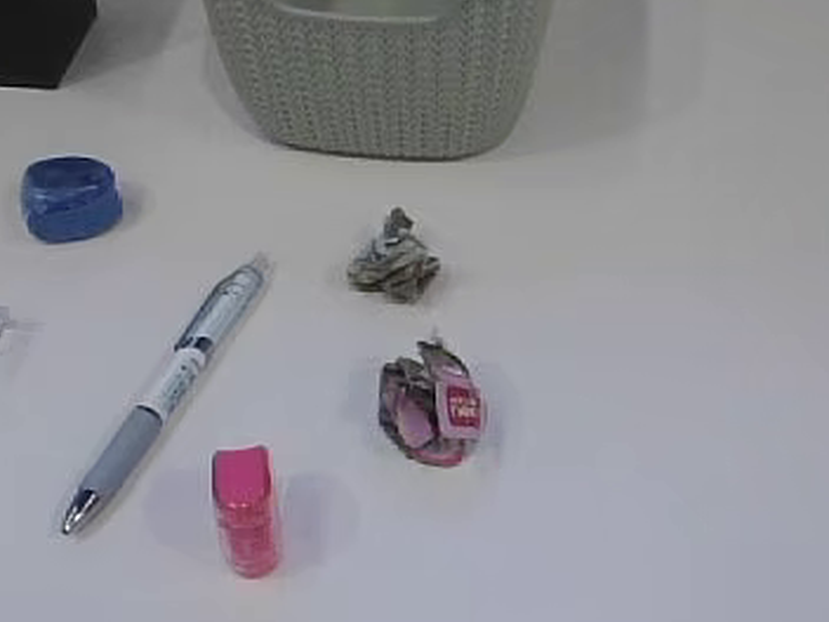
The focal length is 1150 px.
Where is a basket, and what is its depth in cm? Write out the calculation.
Location: (385, 48)
Edge pixels: (220, 50), (538, 50)
Apparent size = 538 − 220 = 318 px
Actual size ≈ 13.7 cm
Distance = focal length × actual size / apparent size = 1150 × 13.7 / 318 = 49.5 cm
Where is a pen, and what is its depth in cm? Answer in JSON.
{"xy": [227, 305], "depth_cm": 46.1}
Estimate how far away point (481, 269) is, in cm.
48.5
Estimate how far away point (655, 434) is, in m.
0.43
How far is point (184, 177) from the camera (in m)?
0.52
